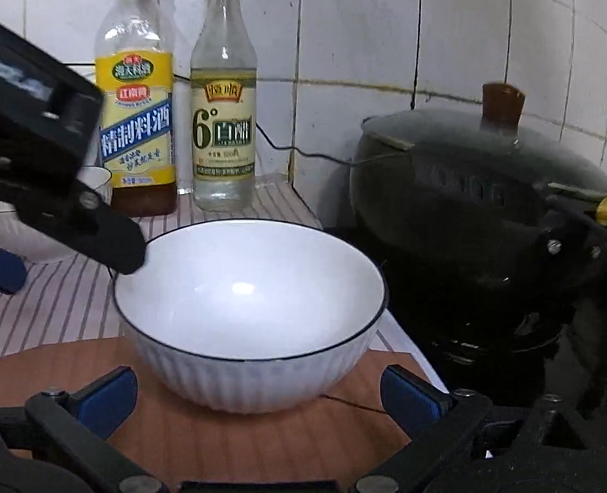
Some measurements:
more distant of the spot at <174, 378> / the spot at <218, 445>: The spot at <218, 445>
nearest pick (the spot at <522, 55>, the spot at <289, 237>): The spot at <289, 237>
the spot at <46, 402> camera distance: 7 cm
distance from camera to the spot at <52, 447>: 6 cm
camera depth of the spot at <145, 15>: 31 cm
